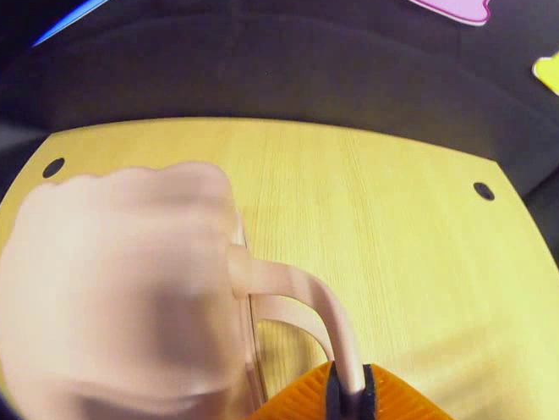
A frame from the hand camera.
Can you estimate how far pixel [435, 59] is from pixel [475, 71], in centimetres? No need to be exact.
About 8 cm.
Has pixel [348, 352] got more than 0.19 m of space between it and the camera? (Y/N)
N
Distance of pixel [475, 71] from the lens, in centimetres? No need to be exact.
28 cm.
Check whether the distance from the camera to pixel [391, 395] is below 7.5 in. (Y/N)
Y
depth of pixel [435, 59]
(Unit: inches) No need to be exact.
Roughly 11 in.
